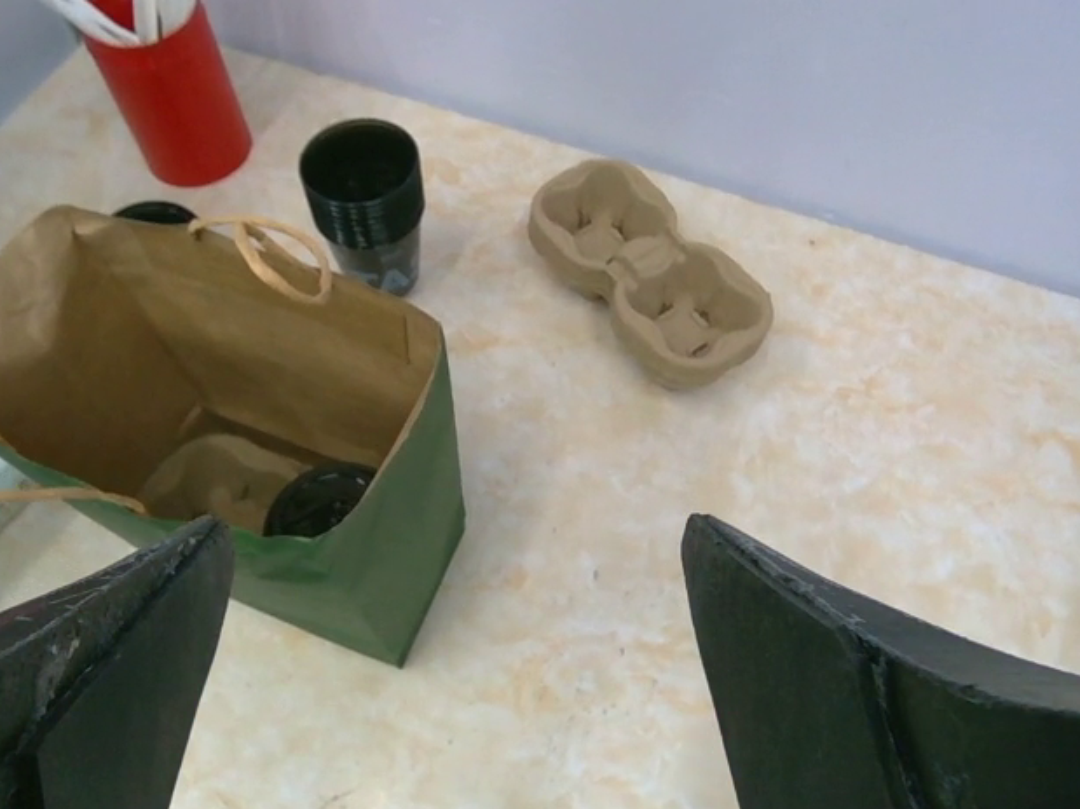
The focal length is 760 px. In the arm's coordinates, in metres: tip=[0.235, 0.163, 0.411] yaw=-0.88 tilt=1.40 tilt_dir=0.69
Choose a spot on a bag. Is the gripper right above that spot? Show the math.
Bag: at (145, 358)
Spot straight below the gripper: (479, 765)
Gap right in the picture ≈ -0.202 m
Gap up in the picture ≈ 0.214 m
Picture right, in the arm's axes = (cos(yaw), sin(yaw)) = (cos(-0.88), sin(-0.88)) = (0.637, -0.771)
Picture up, in the arm's axes = (-sin(yaw), cos(yaw)) = (0.771, 0.637)
Move = gap right * picture right + gap up * picture up = -0.202 * (0.637, -0.771) + 0.214 * (0.771, 0.637) = (0.036, 0.292) m
Goal = tip + move = (0.235, 0.163) + (0.036, 0.292) = (0.271, 0.455) m
Length of the move = sqrt(0.036^2 + 0.292^2) = 0.294 m
Lined up (within 0.02 m)? 0.294 >= 0.02, so no
